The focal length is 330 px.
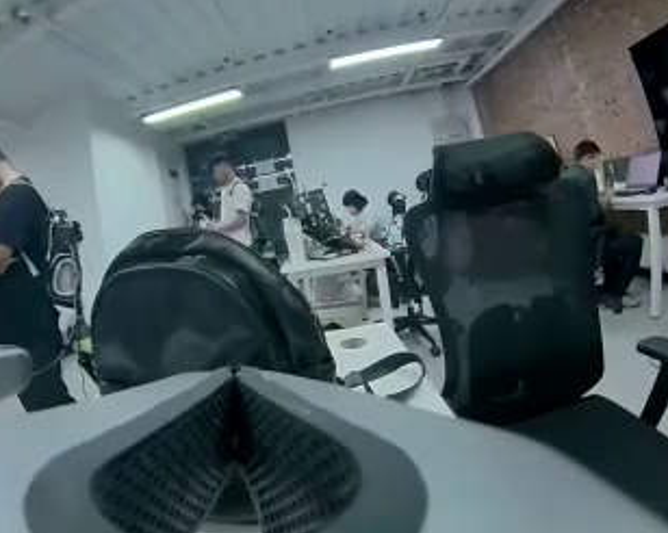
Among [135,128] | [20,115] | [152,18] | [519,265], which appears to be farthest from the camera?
[135,128]

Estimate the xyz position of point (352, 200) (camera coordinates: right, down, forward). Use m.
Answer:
(0.192, -0.635, 3.221)

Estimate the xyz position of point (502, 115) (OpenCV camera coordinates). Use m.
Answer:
(2.376, -1.923, 4.182)

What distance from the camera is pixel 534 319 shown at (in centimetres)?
80.9

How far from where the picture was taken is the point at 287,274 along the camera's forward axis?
6.023 ft

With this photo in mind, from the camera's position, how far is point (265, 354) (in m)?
0.308

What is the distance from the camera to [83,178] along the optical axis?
2.609 meters

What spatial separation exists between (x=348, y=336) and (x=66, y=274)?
107.4 centimetres

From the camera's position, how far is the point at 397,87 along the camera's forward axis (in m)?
4.265

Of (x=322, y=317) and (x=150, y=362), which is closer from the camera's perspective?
(x=150, y=362)

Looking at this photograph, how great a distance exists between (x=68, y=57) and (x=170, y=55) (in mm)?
1024

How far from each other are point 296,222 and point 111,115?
9.618 ft

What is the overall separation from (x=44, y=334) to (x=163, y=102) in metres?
3.359

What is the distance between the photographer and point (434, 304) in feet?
2.728

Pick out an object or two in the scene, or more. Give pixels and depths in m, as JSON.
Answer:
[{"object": "backpack", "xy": [200, 306], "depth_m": 0.297}]

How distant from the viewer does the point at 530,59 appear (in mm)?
3247

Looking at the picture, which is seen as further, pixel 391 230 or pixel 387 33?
pixel 387 33

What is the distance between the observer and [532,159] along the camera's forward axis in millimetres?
789
